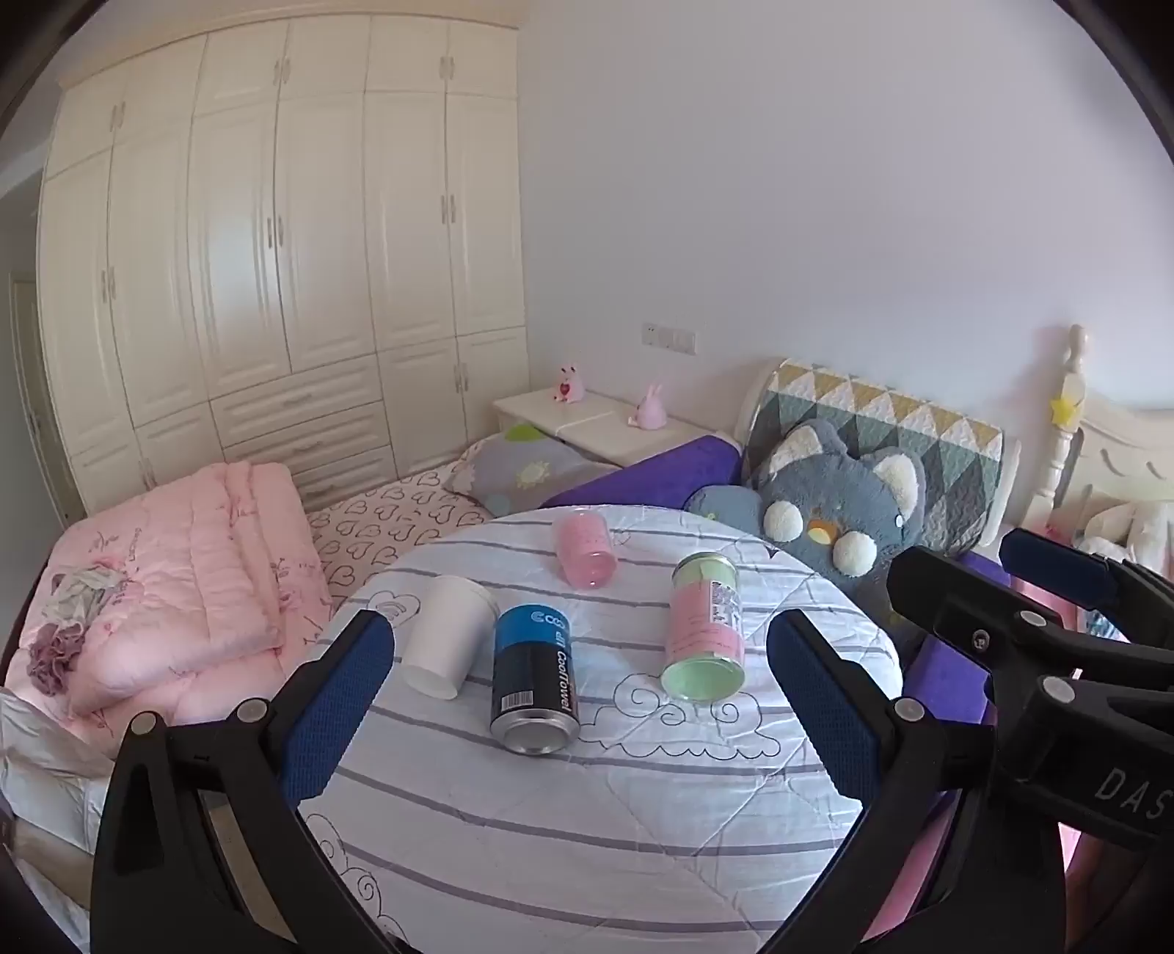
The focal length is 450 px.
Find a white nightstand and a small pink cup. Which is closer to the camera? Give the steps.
White nightstand: at (593, 425), depth ≈ 160.8 cm
Small pink cup: at (585, 551), depth ≈ 45.2 cm
Depths: 45.2 < 160.8
Answer: small pink cup
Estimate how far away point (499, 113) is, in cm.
163.7
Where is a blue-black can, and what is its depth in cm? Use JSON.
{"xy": [536, 704], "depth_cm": 27.6}
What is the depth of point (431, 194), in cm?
164.9
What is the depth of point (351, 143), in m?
1.32
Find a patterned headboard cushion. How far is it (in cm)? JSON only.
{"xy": [960, 452], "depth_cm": 72.4}
